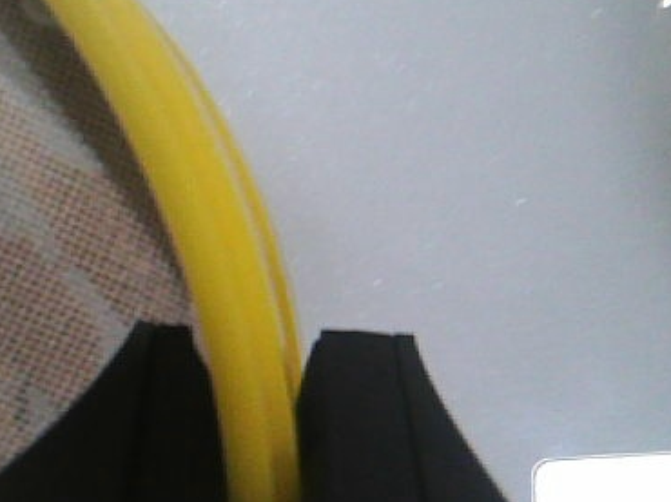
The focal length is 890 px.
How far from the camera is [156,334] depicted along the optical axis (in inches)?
4.41

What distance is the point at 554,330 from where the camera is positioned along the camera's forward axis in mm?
189

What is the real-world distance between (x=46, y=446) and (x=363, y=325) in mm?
105

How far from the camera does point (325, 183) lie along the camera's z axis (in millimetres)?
184

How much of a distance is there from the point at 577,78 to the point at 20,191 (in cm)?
11.5

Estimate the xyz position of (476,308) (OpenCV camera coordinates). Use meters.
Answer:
(0.029, 0.012, 0.187)

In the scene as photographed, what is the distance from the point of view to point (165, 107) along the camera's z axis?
9.6cm

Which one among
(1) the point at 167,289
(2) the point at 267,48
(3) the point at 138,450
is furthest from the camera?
(2) the point at 267,48

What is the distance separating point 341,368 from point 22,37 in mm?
88

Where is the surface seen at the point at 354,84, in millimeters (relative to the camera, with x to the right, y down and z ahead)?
(4, -35, 185)

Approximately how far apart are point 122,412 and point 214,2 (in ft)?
0.368

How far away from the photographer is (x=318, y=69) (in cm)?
18.4

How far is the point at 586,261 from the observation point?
19.0cm

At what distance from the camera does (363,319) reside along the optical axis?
0.607 feet

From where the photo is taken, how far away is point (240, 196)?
0.100m

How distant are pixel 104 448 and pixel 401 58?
0.121 m

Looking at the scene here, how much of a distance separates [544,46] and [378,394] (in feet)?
0.367

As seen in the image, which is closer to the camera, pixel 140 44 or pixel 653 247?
pixel 140 44

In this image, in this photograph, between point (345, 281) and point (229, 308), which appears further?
point (345, 281)

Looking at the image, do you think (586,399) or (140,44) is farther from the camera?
(586,399)

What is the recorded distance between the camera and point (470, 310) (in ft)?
0.615

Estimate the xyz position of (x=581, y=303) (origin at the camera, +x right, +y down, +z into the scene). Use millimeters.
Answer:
(51, 11, 190)

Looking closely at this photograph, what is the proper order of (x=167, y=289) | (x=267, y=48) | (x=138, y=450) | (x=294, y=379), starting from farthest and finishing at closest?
1. (x=267, y=48)
2. (x=167, y=289)
3. (x=294, y=379)
4. (x=138, y=450)
